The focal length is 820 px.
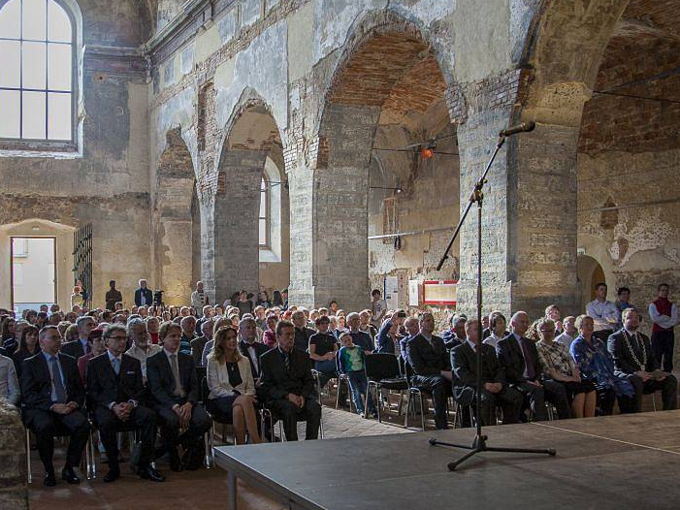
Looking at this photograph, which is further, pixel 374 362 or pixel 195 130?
pixel 195 130

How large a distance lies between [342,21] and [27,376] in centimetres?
901

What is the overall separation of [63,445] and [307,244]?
7.62 meters

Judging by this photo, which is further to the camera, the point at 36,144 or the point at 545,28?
the point at 36,144

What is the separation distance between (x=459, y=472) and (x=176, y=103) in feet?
62.9

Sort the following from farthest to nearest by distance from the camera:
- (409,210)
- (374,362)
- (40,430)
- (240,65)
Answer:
(409,210) → (240,65) → (374,362) → (40,430)

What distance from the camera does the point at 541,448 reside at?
450 centimetres

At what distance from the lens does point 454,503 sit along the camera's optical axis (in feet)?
11.3

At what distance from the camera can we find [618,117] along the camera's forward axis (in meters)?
15.5

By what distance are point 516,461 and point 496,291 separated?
19.8 ft

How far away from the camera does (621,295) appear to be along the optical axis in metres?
11.8

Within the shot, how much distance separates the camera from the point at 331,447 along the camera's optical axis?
15.4 feet

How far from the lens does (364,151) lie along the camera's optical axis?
49.1 feet

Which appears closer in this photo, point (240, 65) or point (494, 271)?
point (494, 271)

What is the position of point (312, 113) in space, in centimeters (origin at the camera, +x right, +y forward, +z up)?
(-49, 1480, 253)

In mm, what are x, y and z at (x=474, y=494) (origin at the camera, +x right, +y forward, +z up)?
(589, 3595, -1044)

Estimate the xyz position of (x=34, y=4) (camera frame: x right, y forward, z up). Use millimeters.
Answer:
(-8697, 23440, 7137)

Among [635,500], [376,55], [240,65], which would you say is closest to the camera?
[635,500]

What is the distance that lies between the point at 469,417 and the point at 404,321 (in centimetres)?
263

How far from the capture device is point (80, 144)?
77.8ft

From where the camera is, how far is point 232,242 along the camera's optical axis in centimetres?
1919

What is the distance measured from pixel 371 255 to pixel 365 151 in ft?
26.1

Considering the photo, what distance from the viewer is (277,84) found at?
16.2 m
